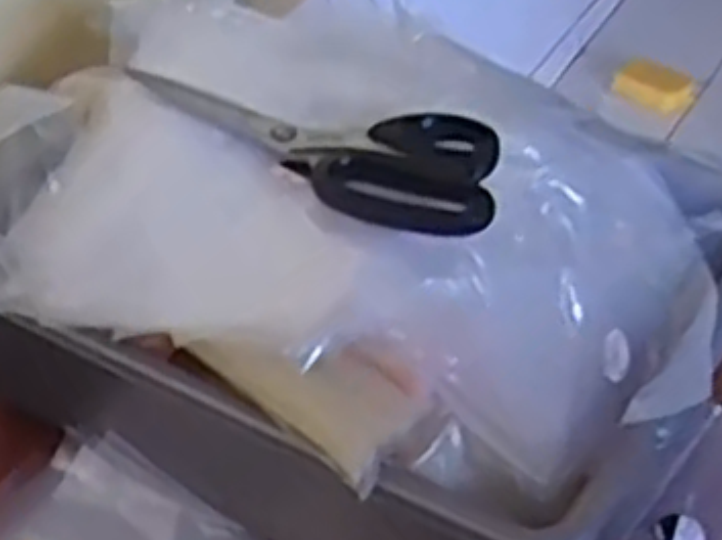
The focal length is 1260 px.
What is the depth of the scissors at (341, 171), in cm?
61.1
